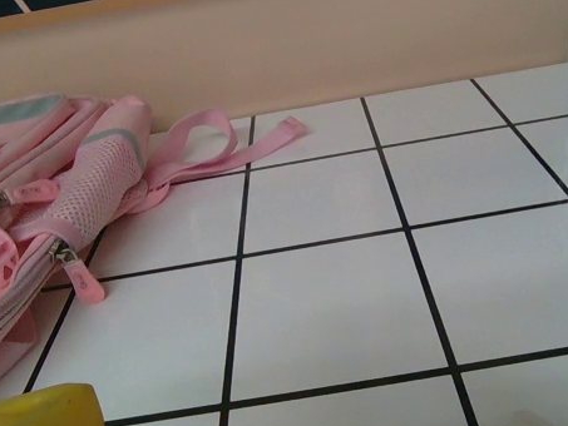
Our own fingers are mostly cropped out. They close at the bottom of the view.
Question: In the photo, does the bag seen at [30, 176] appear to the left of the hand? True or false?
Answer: True

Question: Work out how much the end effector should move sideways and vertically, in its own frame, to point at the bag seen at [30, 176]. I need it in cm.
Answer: 18.3 cm left, 3.3 cm down

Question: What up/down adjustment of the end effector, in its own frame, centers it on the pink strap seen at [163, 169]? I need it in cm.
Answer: 5.5 cm down

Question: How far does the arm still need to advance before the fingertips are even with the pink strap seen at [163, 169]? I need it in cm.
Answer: About 28.0 cm

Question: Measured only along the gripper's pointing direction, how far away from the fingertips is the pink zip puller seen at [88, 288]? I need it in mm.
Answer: About 160 mm

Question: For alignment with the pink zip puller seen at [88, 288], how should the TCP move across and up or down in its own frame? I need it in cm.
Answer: 13.6 cm left, 8.1 cm down

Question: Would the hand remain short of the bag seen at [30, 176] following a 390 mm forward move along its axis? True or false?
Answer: False

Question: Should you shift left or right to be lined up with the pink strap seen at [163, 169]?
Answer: Left

